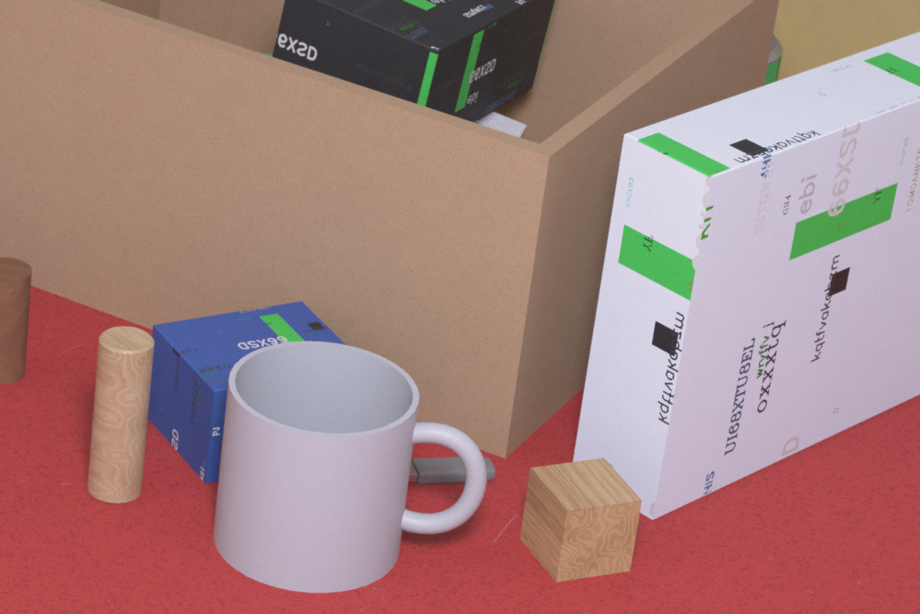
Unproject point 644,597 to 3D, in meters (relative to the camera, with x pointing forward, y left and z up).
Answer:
(1.577, -0.088, -0.139)

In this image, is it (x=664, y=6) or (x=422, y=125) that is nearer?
(x=422, y=125)

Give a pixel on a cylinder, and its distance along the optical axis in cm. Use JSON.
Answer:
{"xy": [120, 414], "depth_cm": 157.0}

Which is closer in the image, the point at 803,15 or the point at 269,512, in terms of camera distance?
the point at 269,512

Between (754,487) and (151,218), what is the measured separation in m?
0.342

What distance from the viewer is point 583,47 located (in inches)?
75.03

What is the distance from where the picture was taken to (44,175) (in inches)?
68.80

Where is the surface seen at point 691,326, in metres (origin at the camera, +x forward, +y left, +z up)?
(1.593, -0.112, -0.010)

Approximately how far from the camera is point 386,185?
1.649m

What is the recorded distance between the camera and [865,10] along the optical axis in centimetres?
219.7

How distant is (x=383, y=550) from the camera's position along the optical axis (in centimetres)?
155.7

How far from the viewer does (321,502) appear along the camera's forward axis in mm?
1524

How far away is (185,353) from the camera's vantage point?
162.4cm

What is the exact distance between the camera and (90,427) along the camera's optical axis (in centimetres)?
165.6

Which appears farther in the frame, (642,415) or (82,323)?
(82,323)

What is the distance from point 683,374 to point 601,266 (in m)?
0.130

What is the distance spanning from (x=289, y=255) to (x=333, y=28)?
145 mm

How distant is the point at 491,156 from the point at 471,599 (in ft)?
0.716
